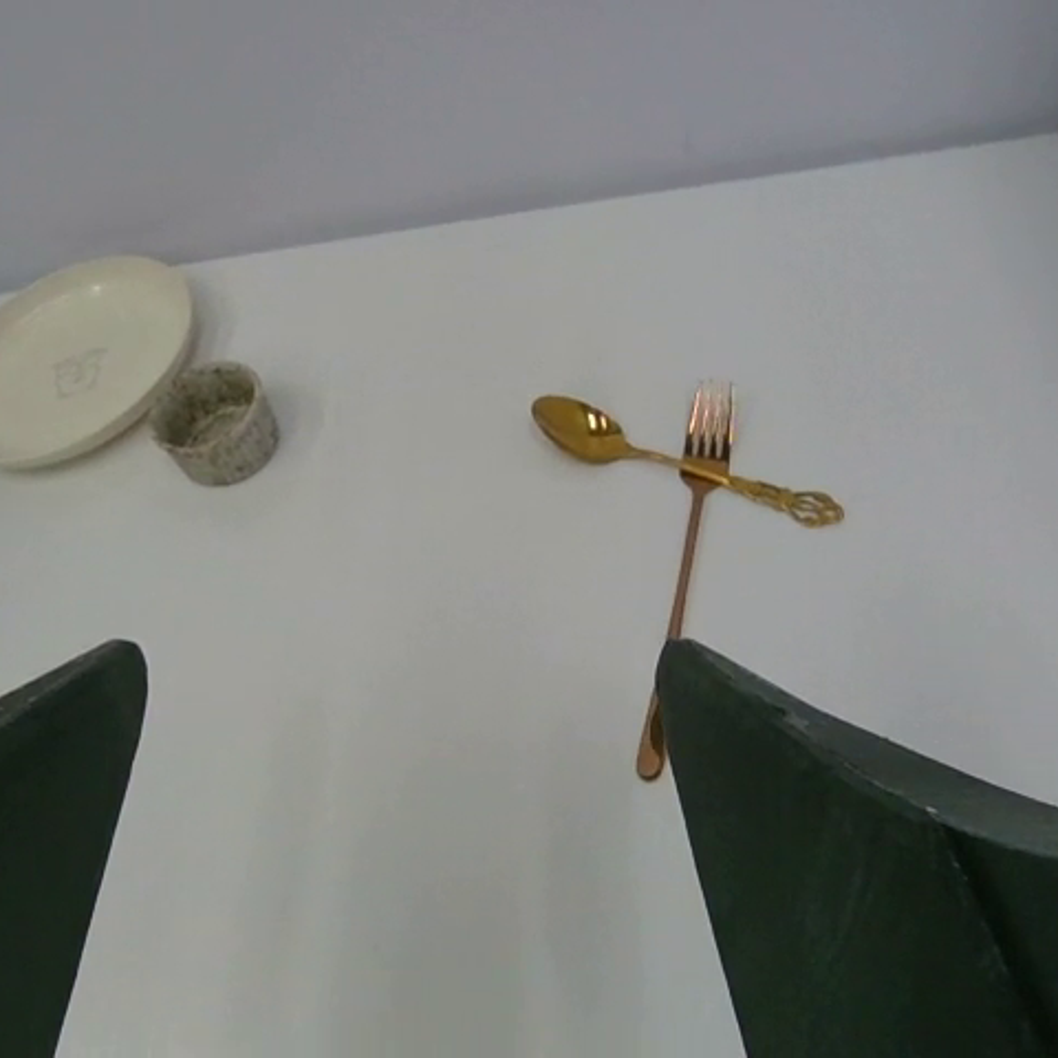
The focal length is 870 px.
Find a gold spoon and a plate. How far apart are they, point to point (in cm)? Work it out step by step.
Gold spoon: at (580, 428), depth ~ 45.7 cm
Plate: at (71, 362), depth ~ 62.6 cm
Offset in the image plane ~ 34.6 cm
Depth offset = 62.6 - 45.7 = 16.9 cm
Straight-line distance = sqrt(offset in the image plane**2 + depth offset**2) = sqrt(34.6**2 + 16.9**2) = 38.5 cm
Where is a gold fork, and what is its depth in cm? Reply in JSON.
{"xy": [713, 408], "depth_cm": 45.7}
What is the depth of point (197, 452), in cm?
49.4
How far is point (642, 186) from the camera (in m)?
0.58
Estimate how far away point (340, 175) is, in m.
0.60
